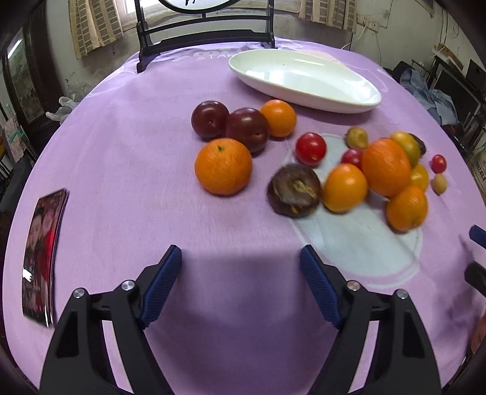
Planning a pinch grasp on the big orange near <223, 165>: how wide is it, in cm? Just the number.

4.1

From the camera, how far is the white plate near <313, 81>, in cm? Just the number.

25.9

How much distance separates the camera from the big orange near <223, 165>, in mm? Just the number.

124

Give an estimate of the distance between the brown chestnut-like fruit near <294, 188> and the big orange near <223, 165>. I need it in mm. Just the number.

52

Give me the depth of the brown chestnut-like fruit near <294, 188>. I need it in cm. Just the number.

12.7

